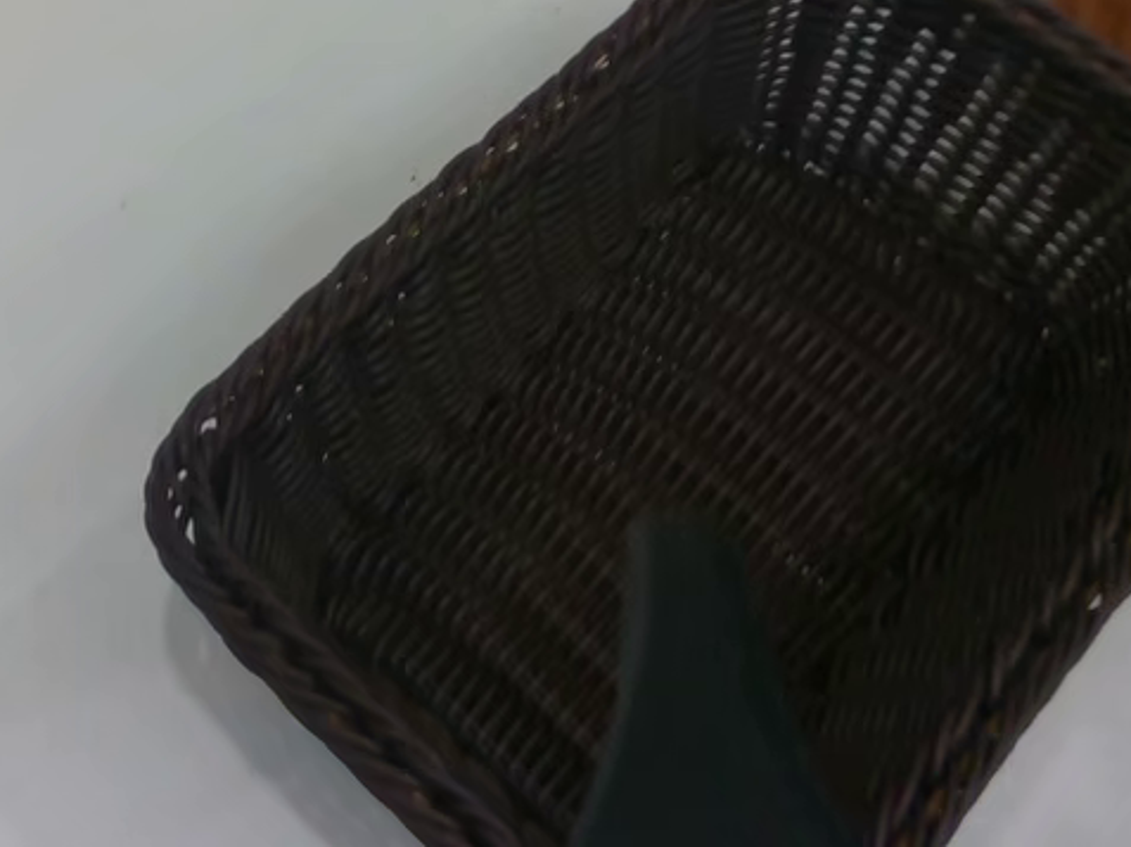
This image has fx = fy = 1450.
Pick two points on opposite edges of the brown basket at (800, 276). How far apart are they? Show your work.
Physical size ≈ 20.8 cm
Edge pixels: (482, 142), (1031, 720)
Size in the image = √((1031 - 482)² + (720 - 142)²) = 797 px
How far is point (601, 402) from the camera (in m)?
0.473
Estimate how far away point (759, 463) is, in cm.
46.1
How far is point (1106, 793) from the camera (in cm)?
42.9
